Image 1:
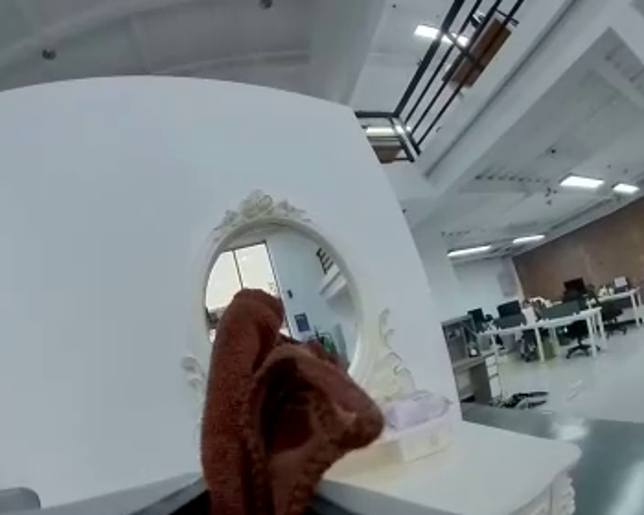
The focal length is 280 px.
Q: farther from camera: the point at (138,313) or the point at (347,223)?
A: It would be the point at (347,223).
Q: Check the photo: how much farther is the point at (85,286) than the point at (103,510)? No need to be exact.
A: Around 16 inches deeper.
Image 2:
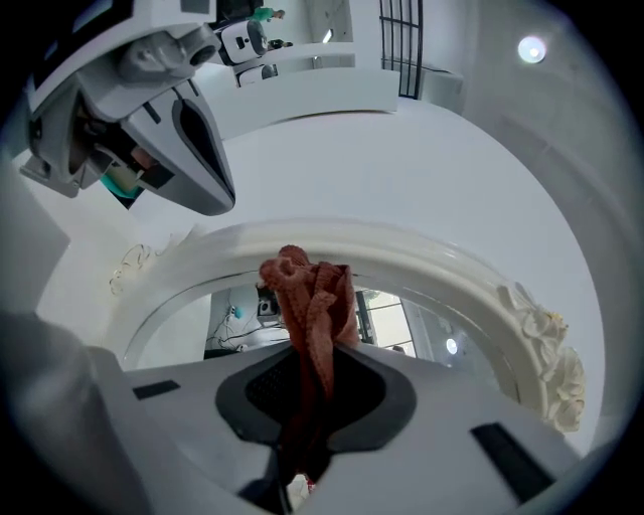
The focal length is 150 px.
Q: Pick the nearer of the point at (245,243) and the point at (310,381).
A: The point at (310,381), I think.
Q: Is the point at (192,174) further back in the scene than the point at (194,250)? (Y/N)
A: N
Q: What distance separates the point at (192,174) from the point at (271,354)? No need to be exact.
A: Around 5 inches.
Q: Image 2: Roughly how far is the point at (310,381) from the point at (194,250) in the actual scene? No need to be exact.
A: Just about 7 inches.
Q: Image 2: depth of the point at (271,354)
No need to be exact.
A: That's 3 inches.
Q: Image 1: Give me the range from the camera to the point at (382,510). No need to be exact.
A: About 2 inches.
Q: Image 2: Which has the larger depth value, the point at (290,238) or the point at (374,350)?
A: The point at (290,238) is further.
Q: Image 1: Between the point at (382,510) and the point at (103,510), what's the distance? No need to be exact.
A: About 3 inches.
